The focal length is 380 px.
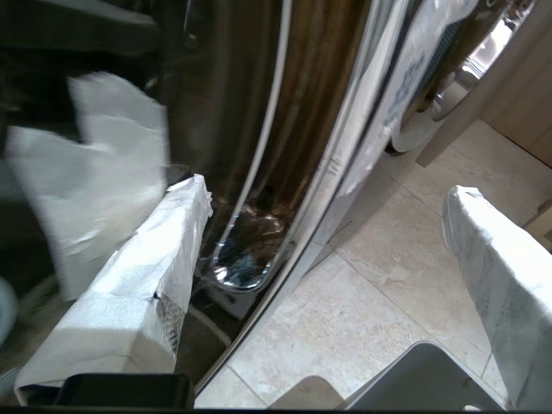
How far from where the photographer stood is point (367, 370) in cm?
69.0

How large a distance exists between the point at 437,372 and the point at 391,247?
1.698 ft

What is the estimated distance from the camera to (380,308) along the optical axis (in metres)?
0.784

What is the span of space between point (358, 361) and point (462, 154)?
88.8 centimetres

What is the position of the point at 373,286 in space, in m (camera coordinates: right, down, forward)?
(0.213, 0.171, 0.820)

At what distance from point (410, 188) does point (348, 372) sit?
590 mm

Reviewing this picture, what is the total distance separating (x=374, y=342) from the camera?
730 millimetres

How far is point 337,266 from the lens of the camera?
833mm

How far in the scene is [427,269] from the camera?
2.916ft

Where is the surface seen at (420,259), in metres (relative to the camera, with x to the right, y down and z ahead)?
(0.351, 0.125, 0.907)

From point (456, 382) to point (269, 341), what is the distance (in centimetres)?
35.5

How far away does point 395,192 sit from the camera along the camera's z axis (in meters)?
1.048

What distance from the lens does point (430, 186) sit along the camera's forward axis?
43.82 inches

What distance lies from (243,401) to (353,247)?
1.366 feet

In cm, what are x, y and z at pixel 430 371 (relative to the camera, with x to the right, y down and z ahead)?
(17.0, 18.0, 40.8)

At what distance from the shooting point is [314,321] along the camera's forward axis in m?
0.731

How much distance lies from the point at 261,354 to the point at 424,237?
0.530 metres

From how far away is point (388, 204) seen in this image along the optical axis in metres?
1.008
